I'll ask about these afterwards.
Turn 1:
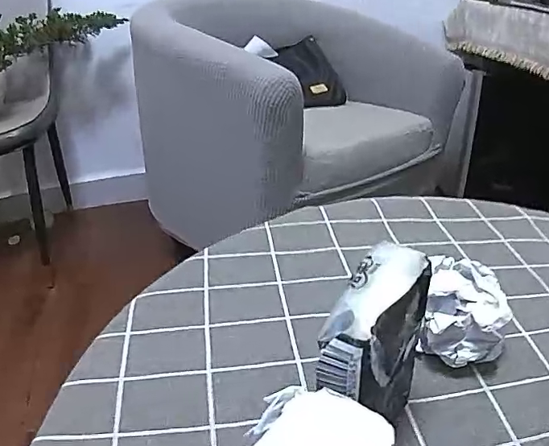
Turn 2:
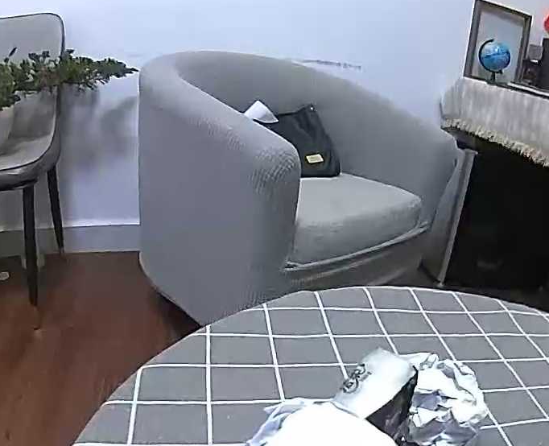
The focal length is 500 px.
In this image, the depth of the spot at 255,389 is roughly 27 centimetres.
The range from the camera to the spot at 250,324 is 33 centimetres.
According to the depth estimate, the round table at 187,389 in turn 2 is 26 centimetres from the camera.
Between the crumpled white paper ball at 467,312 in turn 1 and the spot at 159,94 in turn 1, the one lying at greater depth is the spot at 159,94 in turn 1.
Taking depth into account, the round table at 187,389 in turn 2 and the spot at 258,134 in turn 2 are 64 centimetres apart.
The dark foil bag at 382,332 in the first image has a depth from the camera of 13 centimetres.
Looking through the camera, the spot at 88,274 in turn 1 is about 125 centimetres away.
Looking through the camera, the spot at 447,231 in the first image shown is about 33 centimetres away.
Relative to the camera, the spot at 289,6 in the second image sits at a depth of 148 centimetres.
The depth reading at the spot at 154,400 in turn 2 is 25 centimetres.
